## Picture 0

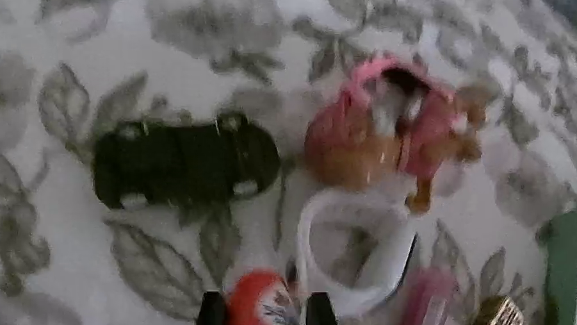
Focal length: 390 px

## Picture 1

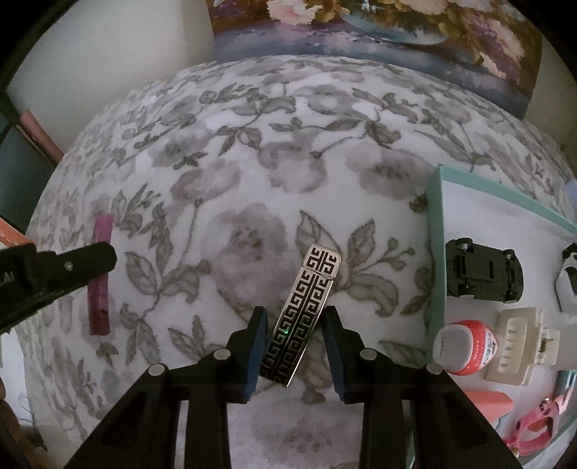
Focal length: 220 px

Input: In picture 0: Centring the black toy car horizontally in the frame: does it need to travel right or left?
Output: right
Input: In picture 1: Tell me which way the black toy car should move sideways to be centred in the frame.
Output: left
